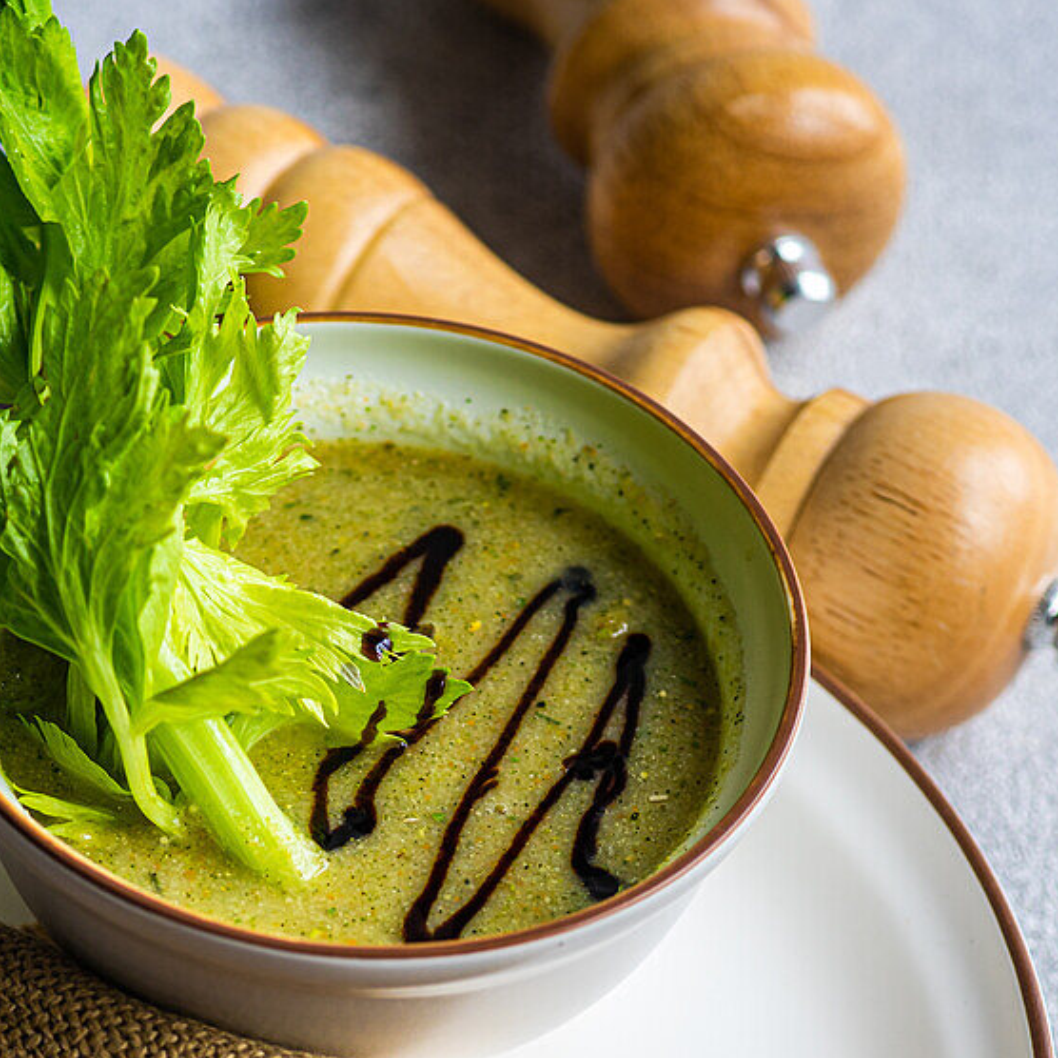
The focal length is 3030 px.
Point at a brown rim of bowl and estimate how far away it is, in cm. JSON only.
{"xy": [398, 952], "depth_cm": 42.2}
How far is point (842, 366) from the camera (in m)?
0.663
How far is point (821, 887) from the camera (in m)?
0.500
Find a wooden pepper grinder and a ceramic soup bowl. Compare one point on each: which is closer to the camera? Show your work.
Wooden pepper grinder: at (822, 467), depth: about 54.9 cm
Ceramic soup bowl: at (470, 971), depth: about 42.7 cm
Comparison: 42.7 < 54.9
Closer: ceramic soup bowl
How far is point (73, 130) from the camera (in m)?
0.443
